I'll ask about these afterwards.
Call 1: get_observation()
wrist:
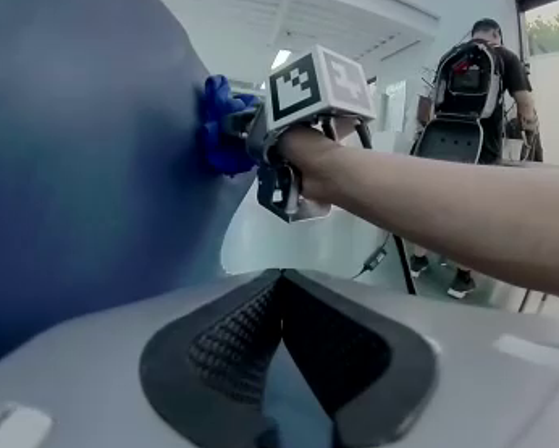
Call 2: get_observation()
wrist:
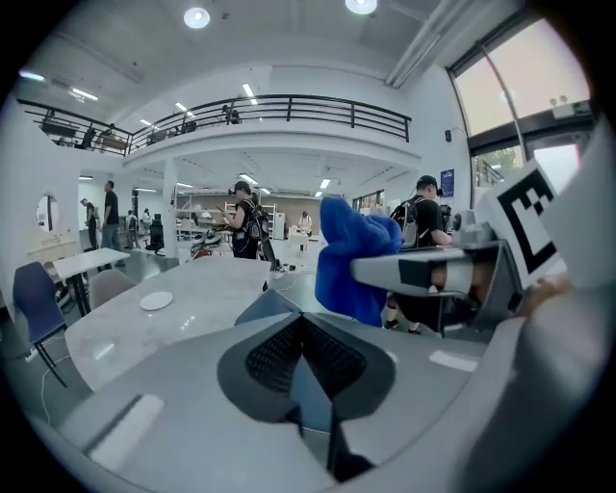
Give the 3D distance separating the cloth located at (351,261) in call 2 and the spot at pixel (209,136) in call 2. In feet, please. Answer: 11.3 feet.
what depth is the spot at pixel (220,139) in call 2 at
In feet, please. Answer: 7.1 feet.
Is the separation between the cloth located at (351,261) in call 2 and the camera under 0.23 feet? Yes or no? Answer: No.
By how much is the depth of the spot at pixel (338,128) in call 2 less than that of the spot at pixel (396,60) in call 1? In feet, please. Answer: 2.7 feet.
